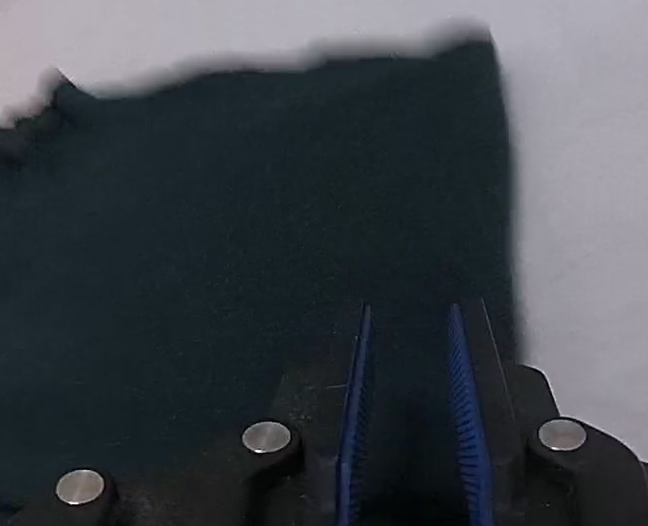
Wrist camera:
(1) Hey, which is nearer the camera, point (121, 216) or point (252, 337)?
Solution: Point (252, 337)
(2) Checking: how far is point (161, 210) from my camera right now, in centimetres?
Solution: 23.2cm
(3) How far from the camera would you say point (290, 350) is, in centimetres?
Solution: 18.0cm
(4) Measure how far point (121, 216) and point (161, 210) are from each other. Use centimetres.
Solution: 2.2cm
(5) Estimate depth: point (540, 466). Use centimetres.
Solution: 7.6cm
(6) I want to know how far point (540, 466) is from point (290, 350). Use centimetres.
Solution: 11.1cm
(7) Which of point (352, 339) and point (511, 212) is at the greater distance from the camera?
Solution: Point (511, 212)
